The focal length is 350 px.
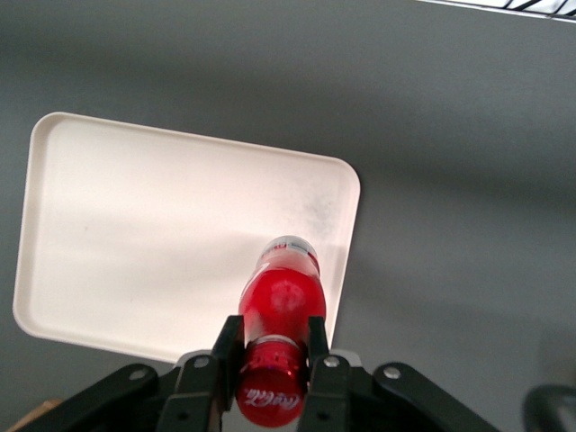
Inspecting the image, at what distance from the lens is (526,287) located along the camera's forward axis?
1.296 feet

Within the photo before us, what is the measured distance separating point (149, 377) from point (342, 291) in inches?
12.50

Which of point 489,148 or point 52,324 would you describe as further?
point 52,324

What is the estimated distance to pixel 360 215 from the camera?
39.5 centimetres

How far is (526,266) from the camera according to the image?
1.290 ft

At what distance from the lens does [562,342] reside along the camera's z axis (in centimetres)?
39.9

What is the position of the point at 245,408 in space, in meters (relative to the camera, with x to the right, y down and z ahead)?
(-0.017, 0.069, 0.124)

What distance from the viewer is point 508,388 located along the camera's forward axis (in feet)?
1.33

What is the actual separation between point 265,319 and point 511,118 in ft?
1.23

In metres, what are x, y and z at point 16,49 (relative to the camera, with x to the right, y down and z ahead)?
(-0.313, -0.189, 0.391)

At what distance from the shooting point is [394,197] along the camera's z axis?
39.2 cm

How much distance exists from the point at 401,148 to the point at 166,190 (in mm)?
271

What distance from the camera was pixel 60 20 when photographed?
387 millimetres

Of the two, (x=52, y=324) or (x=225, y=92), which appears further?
(x=52, y=324)

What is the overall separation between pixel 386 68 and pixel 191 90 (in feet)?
0.72

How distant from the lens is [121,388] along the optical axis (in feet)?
0.32

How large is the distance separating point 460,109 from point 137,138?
365 mm

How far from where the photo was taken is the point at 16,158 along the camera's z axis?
0.40 m

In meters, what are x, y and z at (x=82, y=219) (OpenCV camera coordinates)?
(-0.247, 0.003, 0.405)

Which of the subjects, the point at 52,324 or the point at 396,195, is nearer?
the point at 396,195

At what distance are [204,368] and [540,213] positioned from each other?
42.0cm
